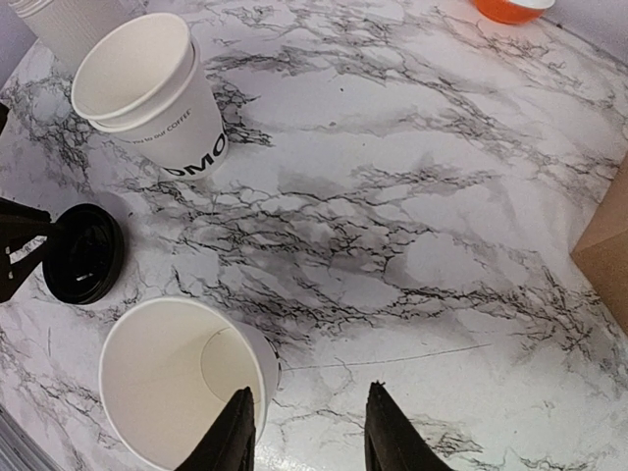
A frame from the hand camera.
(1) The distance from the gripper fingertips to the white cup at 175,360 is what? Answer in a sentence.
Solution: It's 14.2 centimeters.
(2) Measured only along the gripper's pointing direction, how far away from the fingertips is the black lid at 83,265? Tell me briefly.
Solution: Looks like 16.2 centimeters.
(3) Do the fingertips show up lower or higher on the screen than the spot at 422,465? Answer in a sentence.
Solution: In the image, the fingertips appear higher than the spot at 422,465.
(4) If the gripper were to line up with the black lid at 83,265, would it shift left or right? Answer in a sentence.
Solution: I'm going with left.
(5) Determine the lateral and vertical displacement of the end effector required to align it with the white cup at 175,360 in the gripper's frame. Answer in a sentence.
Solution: Move 8.7 centimeters to the left and 7.6 centimeters down.
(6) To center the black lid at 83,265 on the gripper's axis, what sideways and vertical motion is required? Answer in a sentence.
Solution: In gripper coordinates, pointing the fingers straight at the black lid at 83,265 calls for a shift of 20.2 centimeters to the left and 5.4 centimeters down.
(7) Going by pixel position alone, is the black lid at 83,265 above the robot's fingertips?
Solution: Yes.
